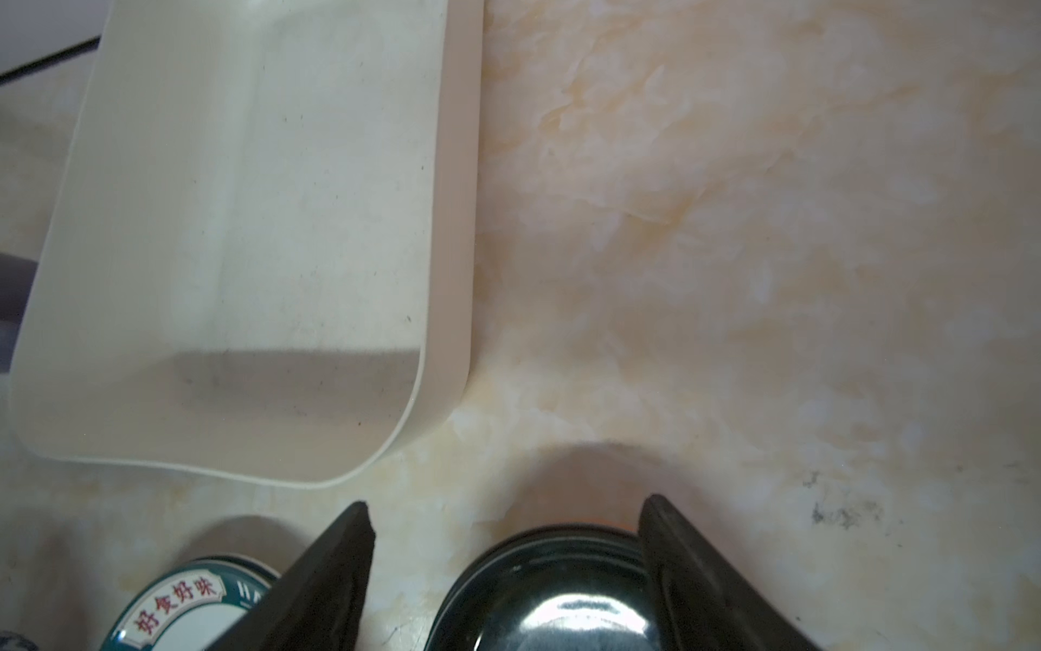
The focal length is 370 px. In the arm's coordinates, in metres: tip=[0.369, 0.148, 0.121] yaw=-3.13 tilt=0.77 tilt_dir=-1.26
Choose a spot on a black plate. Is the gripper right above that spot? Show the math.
Black plate: pixel (554, 591)
Going straight down, the gripper lands at: (561, 467)
Offset right in the picture ≈ 0.001 m
Offset up in the picture ≈ -0.042 m
Picture right, in the arm's axes = (cos(yaw), sin(yaw)) = (cos(-3.13), sin(-3.13)) = (-1.000, -0.012)
Picture up, in the arm's axes = (-sin(yaw), cos(yaw)) = (0.012, -1.000)
Move = offset right * picture right + offset up * picture up = 0.001 * (-1.000, -0.012) + (-0.042) * (0.012, -1.000) = (-0.002, 0.042) m
Target = tip + move = (0.369, 0.148) + (-0.002, 0.042) = (0.367, 0.190) m
Length of the move = sqrt((-0.002)^2 + 0.042^2) = 0.042 m
Lined up (within 0.02 m)? 0.042 >= 0.02, so no
